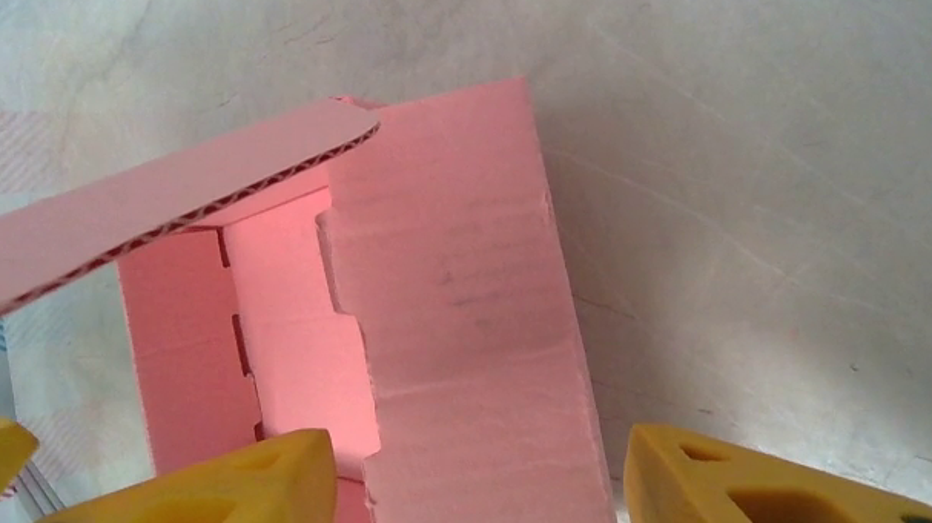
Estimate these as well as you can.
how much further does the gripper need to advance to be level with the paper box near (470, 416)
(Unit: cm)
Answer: 1.1
